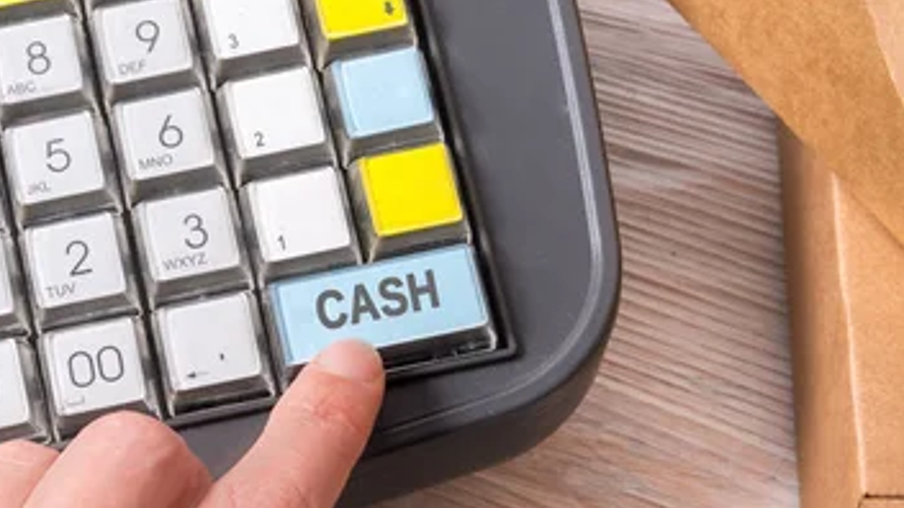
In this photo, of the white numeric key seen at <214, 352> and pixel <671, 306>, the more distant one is pixel <671, 306>.
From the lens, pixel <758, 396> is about 489 mm away.
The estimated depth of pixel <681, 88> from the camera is 510 mm.
